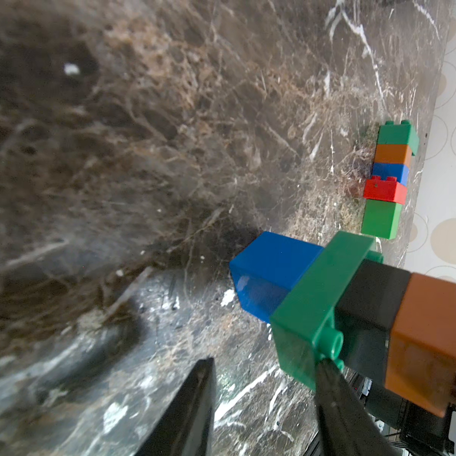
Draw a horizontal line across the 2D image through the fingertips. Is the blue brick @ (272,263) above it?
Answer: Yes.
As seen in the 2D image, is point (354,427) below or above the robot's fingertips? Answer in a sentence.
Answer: Point (354,427) appears below the robot's fingertips in the 2D image.
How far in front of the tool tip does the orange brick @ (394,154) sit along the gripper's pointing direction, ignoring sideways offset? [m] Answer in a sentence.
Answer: Looking down the gripper's axis, the fingertips are behind the orange brick @ (394,154) by 0.220 metres.
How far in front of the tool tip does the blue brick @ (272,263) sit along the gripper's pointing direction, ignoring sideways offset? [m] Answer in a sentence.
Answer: Looking down the gripper's axis, the fingertips are behind the blue brick @ (272,263) by 0.042 metres.
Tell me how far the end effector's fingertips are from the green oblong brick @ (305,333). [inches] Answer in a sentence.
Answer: The straight-line distance between the gripper tips and the green oblong brick @ (305,333) is 0.9 inches.
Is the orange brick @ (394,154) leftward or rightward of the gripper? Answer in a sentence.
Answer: With the gripper as reference, the orange brick @ (394,154) sits to the right.
